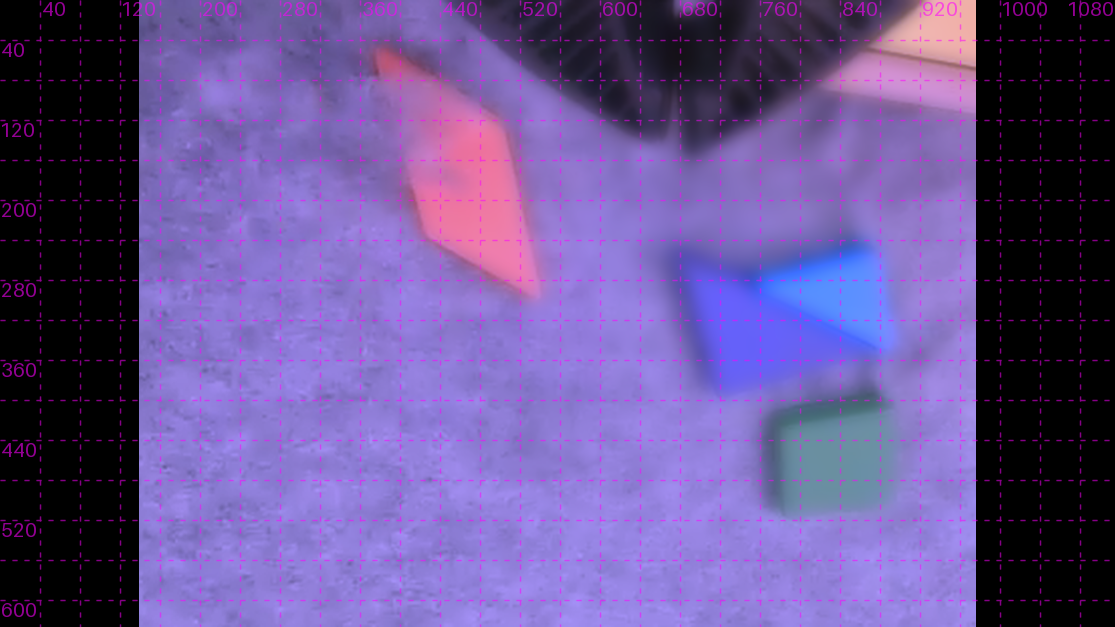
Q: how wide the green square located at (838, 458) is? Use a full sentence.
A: A grasp on the green square located at (838, 458) requires a jaw opening of about 0.040 meters.
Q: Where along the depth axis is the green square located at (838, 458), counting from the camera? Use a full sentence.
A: The estimated depth of the green square located at (838, 458) from the camera is 0.278 meters.
